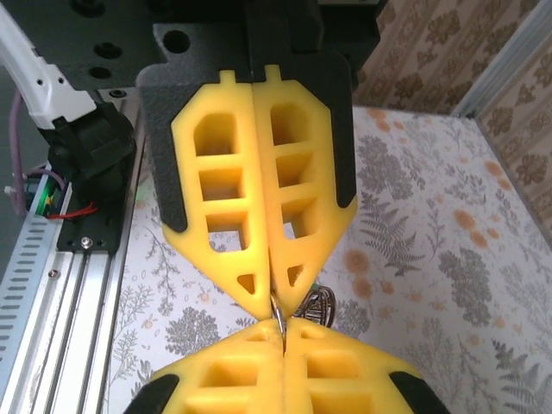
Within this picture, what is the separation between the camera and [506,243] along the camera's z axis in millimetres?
580

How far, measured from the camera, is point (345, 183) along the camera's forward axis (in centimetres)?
9.0

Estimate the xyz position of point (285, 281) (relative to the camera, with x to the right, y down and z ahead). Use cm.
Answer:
(0.2, 2.0, 9.0)

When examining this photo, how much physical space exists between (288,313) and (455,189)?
25.10 inches

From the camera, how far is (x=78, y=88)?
0.343 feet

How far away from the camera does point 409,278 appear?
19.77 inches

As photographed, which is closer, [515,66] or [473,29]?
[473,29]

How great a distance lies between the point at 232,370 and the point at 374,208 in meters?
0.523

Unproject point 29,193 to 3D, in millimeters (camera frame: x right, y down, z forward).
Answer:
(-343, -18, 459)

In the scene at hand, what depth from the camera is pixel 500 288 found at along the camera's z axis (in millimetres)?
525

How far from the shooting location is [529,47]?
2.241 feet

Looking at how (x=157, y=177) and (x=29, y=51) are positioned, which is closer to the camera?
(x=157, y=177)

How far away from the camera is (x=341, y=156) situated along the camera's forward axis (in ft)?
0.292

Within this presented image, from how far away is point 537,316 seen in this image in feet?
1.671

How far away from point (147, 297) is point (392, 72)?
0.665m

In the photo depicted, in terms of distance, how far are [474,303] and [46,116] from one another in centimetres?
60.0

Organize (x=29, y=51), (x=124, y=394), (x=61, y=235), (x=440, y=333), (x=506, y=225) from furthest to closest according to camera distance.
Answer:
(x=506, y=225) > (x=440, y=333) > (x=61, y=235) > (x=124, y=394) > (x=29, y=51)

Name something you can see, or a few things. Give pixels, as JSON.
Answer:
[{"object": "keyring", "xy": [278, 310]}]
